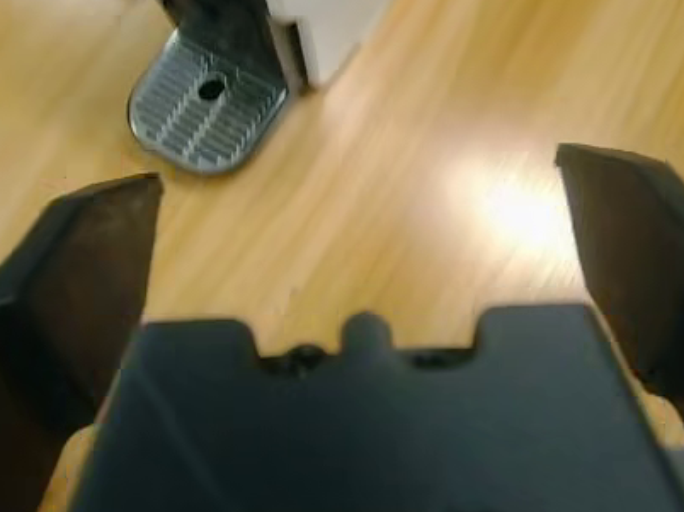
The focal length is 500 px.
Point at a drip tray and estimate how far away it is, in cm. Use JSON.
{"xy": [199, 109], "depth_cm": 31.4}
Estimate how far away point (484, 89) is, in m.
0.345
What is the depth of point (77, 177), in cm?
33.0
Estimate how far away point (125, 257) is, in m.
0.103
